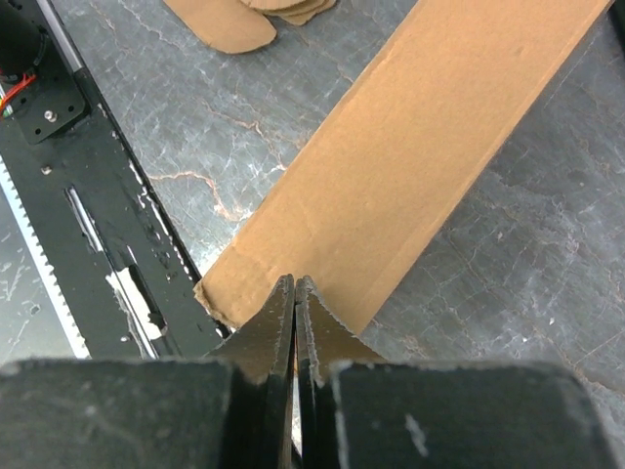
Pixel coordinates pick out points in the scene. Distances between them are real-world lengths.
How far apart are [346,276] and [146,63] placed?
1.173 feet

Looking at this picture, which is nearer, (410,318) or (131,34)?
(410,318)

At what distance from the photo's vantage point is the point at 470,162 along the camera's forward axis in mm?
159

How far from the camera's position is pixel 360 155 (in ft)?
0.531

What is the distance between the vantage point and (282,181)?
16.3 cm

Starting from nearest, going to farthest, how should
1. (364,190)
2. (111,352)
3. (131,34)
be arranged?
(364,190) → (111,352) → (131,34)

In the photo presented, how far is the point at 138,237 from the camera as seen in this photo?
37.6 centimetres

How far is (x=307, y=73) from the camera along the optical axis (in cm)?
38.0

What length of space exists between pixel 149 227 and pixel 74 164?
103 millimetres

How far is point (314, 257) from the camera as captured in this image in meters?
0.156

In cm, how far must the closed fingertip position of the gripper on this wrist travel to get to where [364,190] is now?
4.4

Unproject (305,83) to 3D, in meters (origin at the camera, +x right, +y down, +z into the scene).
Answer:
(-0.007, -0.136, 0.379)

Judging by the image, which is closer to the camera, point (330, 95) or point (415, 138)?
point (415, 138)

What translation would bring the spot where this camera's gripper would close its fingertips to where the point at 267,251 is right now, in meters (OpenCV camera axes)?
(-0.011, -0.011, 0.008)

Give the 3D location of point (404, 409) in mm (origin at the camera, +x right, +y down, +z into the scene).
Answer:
(7, 13, 32)

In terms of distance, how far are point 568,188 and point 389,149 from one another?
0.242m

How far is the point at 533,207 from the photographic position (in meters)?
0.335

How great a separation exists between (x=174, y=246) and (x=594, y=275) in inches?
13.33

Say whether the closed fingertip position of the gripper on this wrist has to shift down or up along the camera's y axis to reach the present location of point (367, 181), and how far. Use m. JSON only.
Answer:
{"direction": "up", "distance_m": 0.037}

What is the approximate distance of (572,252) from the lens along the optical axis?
1.067 feet

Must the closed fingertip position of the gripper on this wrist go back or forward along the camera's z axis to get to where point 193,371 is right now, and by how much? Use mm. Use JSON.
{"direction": "back", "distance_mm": 116}

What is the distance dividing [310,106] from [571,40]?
23.7 centimetres

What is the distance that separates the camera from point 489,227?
1.105ft

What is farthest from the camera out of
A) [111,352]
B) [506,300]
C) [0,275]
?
[0,275]

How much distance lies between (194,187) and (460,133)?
0.271 metres

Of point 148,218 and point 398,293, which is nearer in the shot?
point 398,293

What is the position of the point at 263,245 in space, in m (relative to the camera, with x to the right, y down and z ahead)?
(-0.019, 0.004, 0.158)
